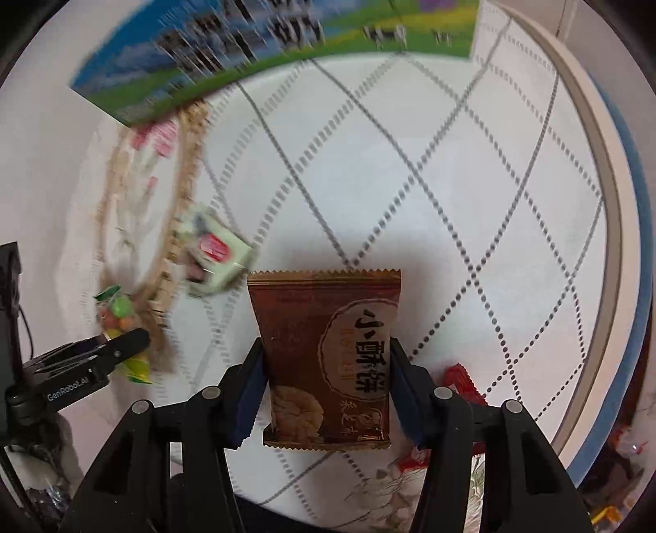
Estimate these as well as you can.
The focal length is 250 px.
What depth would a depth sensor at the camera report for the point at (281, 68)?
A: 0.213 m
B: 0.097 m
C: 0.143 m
C: 0.143 m
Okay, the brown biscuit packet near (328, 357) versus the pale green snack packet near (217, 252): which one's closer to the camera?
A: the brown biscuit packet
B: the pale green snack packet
A: the brown biscuit packet
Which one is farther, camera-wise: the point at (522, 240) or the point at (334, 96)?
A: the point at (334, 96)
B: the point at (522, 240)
A: the point at (334, 96)
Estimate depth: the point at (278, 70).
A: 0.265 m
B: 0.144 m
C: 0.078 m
B: 0.144 m
